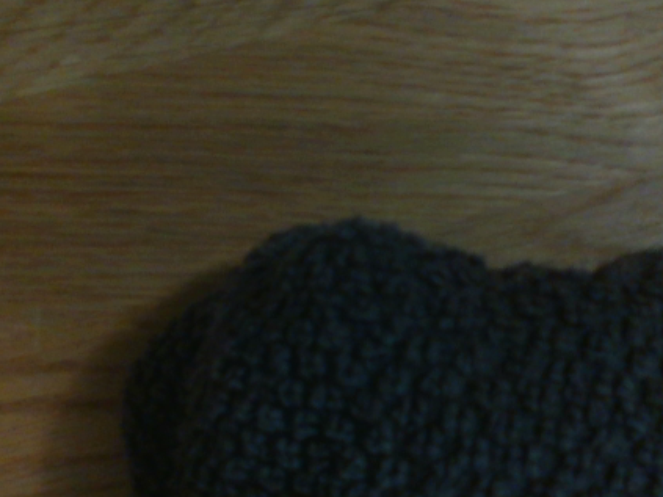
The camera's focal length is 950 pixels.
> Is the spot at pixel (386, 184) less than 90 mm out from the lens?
No
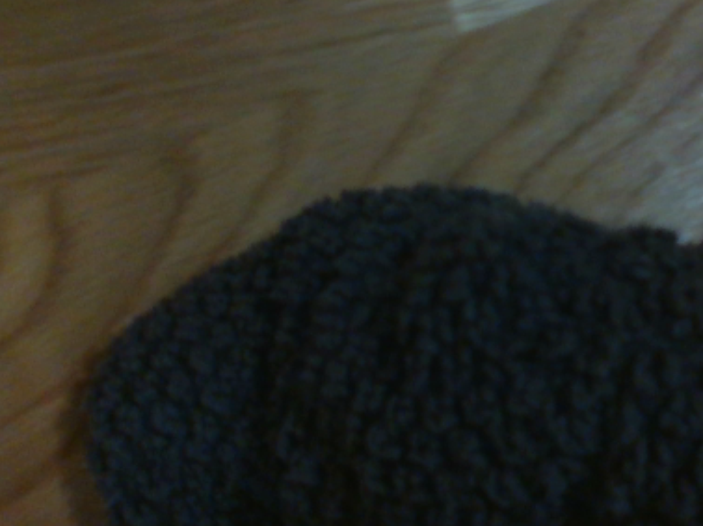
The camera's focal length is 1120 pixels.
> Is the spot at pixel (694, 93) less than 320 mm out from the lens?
Yes
